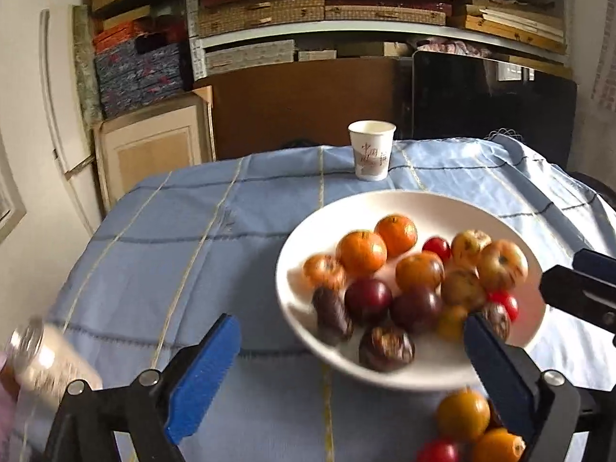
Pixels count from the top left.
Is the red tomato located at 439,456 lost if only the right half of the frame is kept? no
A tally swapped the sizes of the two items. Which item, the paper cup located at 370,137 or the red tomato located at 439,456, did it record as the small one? the paper cup
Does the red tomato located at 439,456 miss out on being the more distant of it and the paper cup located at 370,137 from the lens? yes
